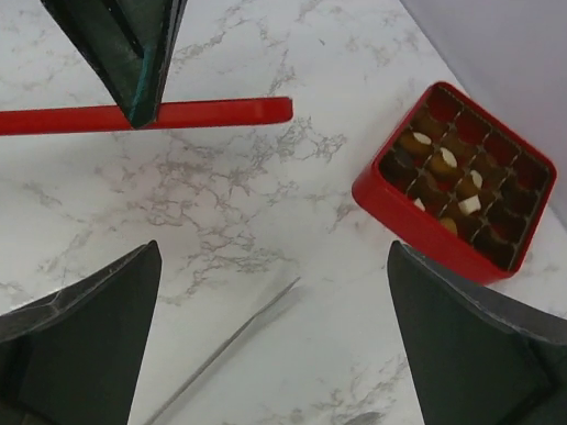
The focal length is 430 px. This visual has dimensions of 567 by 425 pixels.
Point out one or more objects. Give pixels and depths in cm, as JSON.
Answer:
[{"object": "held lid", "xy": [60, 121], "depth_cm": 22.2}, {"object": "box", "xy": [412, 215], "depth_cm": 43.6}]

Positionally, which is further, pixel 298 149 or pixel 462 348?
pixel 298 149

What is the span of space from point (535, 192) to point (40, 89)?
21.97 inches

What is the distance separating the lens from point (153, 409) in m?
0.354

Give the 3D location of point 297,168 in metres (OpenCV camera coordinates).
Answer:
(0.015, -0.049, 0.481)

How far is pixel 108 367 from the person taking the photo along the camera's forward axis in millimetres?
107

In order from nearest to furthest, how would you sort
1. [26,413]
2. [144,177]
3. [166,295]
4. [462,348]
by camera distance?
1. [26,413]
2. [462,348]
3. [166,295]
4. [144,177]

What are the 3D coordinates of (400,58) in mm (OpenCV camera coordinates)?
(164, -216, 597)

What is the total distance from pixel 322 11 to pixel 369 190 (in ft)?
0.976

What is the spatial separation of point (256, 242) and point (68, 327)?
1.139 ft

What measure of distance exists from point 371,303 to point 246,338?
0.440 feet

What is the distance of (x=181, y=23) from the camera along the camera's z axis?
518 mm

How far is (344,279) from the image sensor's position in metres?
0.444

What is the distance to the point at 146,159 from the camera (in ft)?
1.435

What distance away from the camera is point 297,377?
39.4cm

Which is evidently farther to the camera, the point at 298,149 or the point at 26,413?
the point at 298,149

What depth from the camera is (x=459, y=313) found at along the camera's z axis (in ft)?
0.316

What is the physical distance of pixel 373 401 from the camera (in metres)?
0.403
